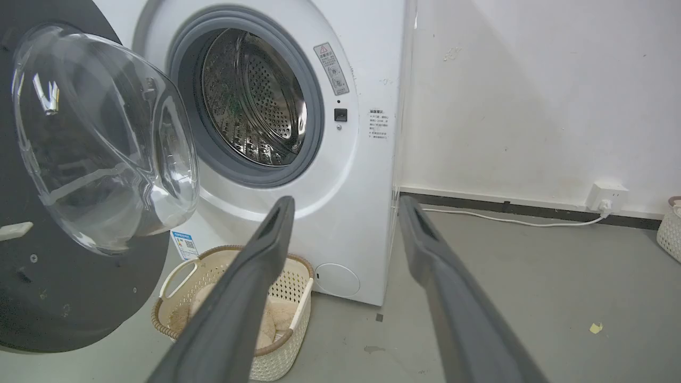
- I want to know how far pixel (x=165, y=300) is from the camera. Answer in a sentence.
- That's 0.528m.
- Locate a cream perforated basket with one point.
- (x=287, y=298)
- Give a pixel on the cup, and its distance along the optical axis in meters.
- I'd need a view that shows the cup, and this one doesn't.
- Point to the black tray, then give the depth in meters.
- No black tray in view, so I can't say.
- What's the camera's distance to pixel (x=242, y=238)? Tell me briefly.
- Around 0.654m.
